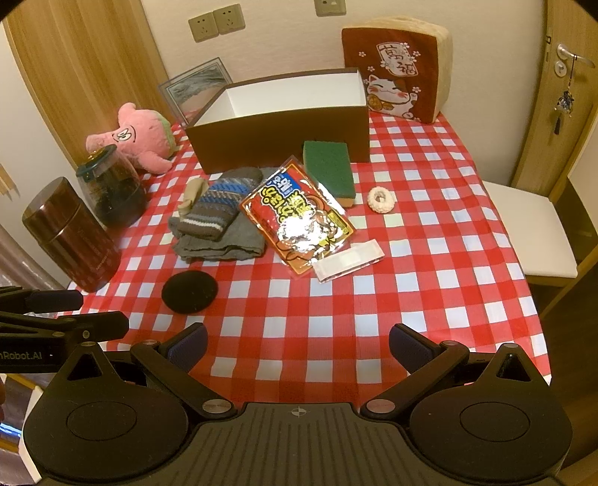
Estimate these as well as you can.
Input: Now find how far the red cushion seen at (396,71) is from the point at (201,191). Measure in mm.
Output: I'd say 488 millimetres.
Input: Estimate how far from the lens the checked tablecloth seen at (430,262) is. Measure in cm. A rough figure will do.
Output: I'd say 34 centimetres.
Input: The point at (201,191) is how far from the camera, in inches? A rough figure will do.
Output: The camera is 19 inches from the point at (201,191).
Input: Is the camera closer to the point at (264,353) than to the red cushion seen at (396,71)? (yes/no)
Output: yes
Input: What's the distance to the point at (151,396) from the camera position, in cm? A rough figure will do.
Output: Estimated at 6 centimetres.
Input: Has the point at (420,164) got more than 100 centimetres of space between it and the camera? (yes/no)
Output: no
